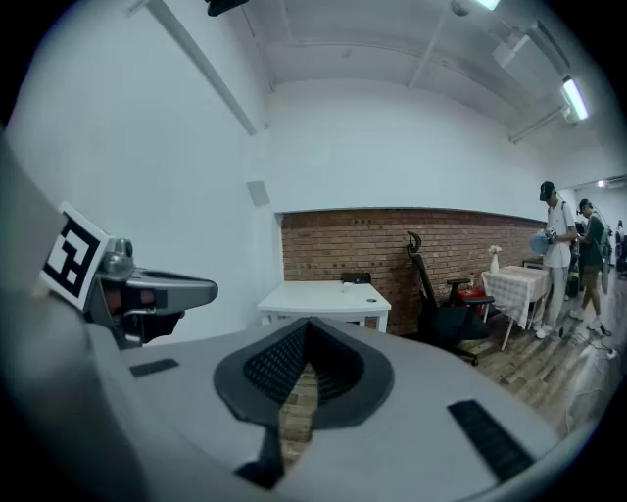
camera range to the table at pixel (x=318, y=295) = 104 centimeters
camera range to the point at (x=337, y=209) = 128 centimeters
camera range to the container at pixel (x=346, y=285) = 102 centimeters
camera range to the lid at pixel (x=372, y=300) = 88 centimeters
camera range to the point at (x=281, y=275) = 140 centimeters
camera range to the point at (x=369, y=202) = 121 centimeters
